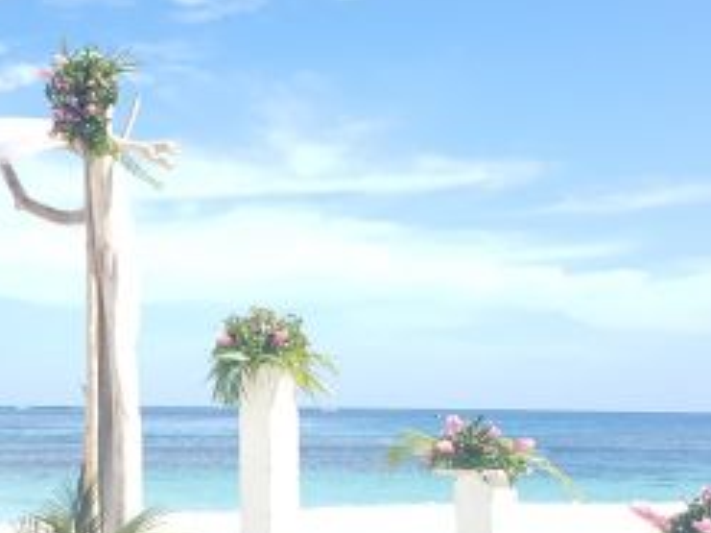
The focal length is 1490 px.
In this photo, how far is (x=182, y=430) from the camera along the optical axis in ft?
256

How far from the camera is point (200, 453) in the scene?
47.2 metres

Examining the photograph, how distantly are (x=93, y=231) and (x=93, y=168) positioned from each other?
1.26 feet

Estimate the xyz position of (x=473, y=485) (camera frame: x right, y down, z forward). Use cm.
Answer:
(56, 106, 734)

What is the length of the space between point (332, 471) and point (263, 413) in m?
29.8

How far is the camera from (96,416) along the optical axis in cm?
864

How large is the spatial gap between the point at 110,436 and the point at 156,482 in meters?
24.0

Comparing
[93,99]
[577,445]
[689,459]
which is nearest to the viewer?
[93,99]

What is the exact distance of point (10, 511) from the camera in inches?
906

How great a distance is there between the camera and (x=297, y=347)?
7.93m

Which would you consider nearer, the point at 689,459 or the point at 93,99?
the point at 93,99

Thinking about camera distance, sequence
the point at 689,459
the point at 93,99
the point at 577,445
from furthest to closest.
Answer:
the point at 577,445
the point at 689,459
the point at 93,99

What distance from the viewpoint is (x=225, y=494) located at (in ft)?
92.2

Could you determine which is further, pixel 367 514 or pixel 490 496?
pixel 367 514

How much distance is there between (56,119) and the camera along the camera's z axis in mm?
8855

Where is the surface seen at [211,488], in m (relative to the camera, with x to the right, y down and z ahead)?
(-2.89, 4.43, 29.73)

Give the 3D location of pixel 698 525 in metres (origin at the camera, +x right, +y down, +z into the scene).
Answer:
(1.13, 0.86, 5.12)

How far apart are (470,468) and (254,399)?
4.14ft

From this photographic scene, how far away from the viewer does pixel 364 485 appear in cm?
3153

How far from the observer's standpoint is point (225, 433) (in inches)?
2909

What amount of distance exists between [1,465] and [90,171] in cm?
3129

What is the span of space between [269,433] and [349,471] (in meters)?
30.0
